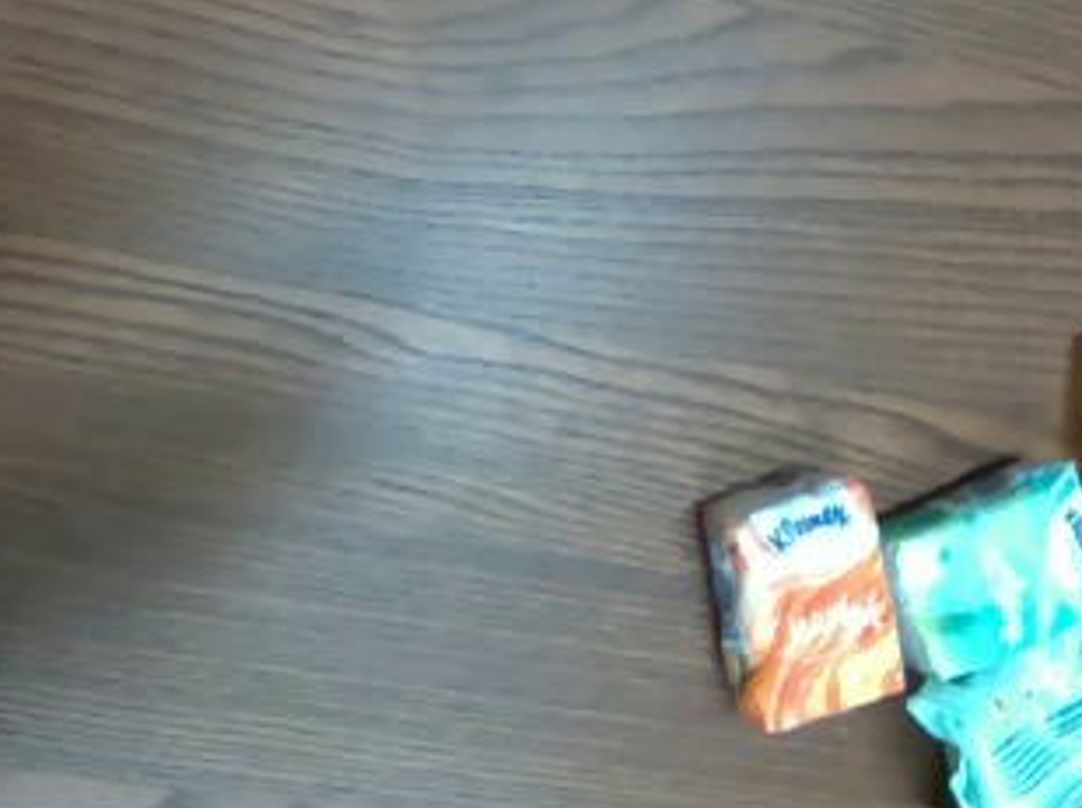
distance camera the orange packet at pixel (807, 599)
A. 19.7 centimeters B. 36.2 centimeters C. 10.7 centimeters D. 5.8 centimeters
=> B
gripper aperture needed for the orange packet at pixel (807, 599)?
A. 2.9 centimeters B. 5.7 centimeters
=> B
